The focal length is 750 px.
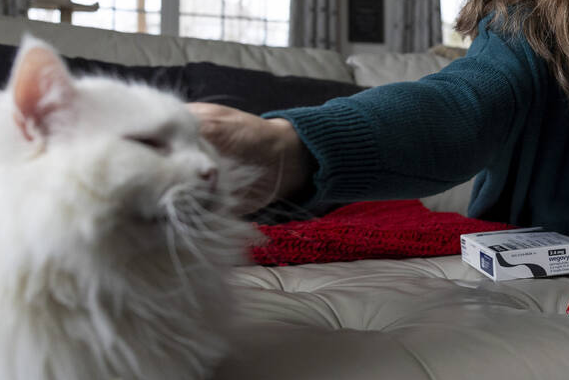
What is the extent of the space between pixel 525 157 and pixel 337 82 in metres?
0.88

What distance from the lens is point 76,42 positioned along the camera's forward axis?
2.10 metres

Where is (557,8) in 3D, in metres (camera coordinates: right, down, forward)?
(0.41, -0.27, 1.08)

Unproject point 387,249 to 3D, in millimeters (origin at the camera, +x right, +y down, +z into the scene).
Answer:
(202, 115, 1443)

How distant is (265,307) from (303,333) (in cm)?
15

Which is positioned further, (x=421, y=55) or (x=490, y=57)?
(x=421, y=55)

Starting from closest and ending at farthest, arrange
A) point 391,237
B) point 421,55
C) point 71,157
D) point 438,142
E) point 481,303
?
point 71,157 → point 438,142 → point 481,303 → point 391,237 → point 421,55

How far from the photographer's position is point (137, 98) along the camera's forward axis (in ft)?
1.68

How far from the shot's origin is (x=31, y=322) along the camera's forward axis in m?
0.50

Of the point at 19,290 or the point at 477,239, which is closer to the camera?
the point at 19,290

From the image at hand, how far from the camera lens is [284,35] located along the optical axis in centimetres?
521

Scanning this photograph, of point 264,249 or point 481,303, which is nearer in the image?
point 481,303

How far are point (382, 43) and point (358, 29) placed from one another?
202 millimetres

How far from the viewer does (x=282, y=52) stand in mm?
2372

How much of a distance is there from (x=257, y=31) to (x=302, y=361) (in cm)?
466

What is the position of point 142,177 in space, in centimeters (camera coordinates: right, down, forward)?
(-9, -1, 48)

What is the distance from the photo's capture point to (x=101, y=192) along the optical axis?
475 millimetres

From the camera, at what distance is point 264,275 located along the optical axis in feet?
4.23

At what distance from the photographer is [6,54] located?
6.02 feet

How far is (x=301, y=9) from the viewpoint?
5.01 m

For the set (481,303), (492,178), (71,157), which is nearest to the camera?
(71,157)

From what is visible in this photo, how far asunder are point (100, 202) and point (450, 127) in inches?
18.3

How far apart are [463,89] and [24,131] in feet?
1.81
